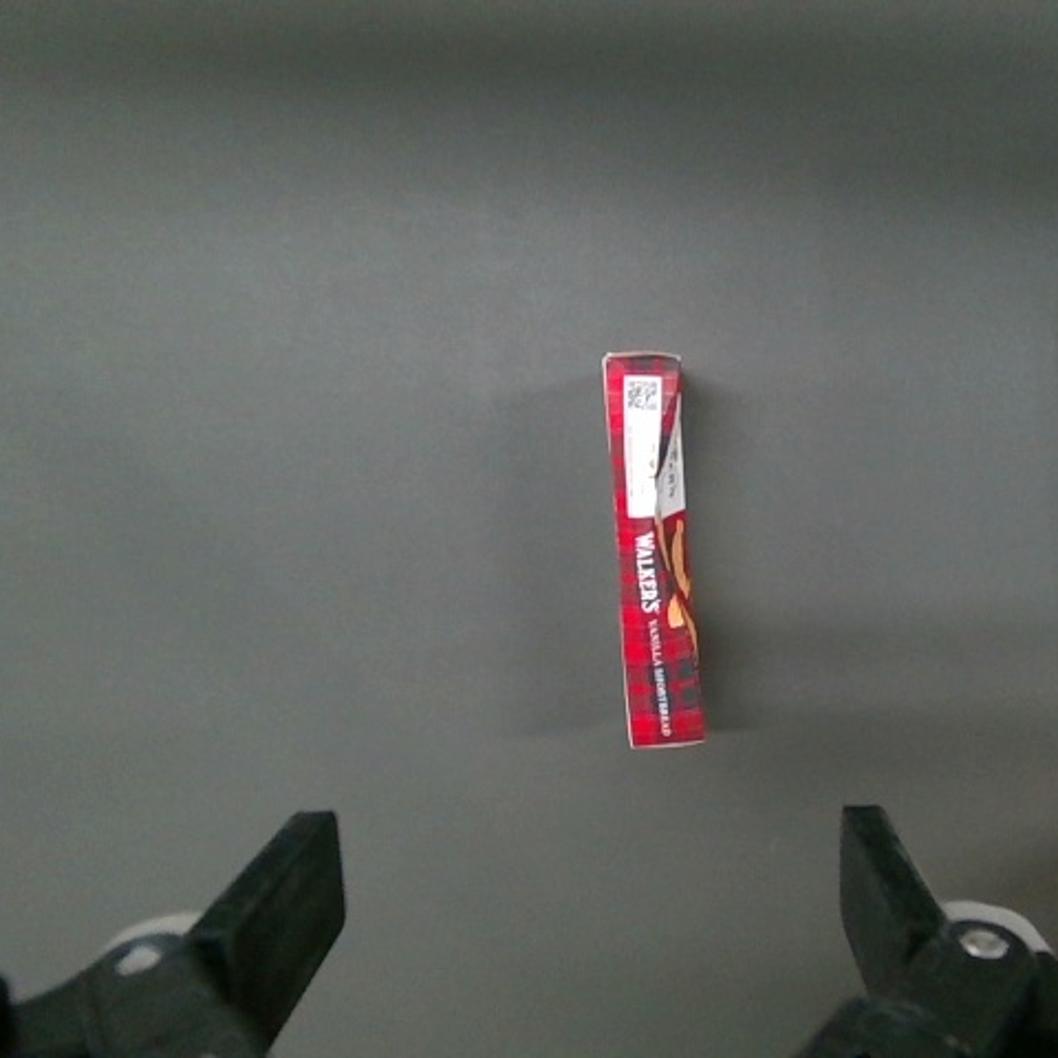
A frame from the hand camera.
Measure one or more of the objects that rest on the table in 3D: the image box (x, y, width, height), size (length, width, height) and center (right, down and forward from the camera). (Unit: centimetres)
1. red plaid shortbread box: [604, 353, 101, 394]; [21.3, 4.0, 10.9]; [7.2, 1.1, 49.3] cm

